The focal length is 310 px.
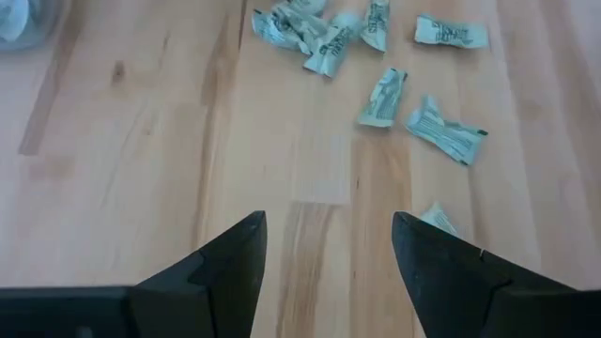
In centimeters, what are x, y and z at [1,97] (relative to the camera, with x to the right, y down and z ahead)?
(-20.4, -5.1, 20.4)

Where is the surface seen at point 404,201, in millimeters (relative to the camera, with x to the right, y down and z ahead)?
(69, 20, 208)

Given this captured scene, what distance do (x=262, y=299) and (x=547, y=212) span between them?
207 mm

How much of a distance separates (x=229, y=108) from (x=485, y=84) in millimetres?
202

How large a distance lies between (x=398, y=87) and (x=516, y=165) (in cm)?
10.5

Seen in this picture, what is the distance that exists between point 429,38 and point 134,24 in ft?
0.76

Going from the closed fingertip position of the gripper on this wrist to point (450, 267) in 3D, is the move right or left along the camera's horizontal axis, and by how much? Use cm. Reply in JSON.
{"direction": "right", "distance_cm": 2.5}

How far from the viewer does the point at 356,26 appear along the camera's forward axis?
23.6 centimetres

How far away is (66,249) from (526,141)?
32.5 cm

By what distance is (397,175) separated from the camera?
213 mm

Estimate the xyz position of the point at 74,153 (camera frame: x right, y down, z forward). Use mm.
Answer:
(-150, -12, 197)

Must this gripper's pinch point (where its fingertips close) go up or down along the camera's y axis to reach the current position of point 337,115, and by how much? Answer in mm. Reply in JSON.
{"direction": "up", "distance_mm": 60}

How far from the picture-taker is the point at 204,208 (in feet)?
0.64

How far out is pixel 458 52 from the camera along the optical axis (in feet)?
0.82

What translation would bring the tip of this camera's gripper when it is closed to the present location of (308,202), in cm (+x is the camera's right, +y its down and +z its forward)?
(-0.7, 0.1, 9.2)

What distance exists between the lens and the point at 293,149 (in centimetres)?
21.2

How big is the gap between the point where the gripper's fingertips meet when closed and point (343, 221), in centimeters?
9.3

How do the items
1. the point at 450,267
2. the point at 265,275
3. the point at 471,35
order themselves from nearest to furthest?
the point at 450,267 < the point at 265,275 < the point at 471,35

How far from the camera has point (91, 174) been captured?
0.19 m

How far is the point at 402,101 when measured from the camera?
0.756ft

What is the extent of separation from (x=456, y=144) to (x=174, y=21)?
0.761ft

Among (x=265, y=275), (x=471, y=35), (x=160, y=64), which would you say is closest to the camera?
(x=265, y=275)

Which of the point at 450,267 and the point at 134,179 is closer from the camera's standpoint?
the point at 450,267

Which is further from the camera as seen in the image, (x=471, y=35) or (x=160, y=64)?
(x=471, y=35)

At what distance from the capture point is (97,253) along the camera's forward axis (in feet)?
0.59

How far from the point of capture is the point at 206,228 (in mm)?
191

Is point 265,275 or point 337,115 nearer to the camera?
point 265,275
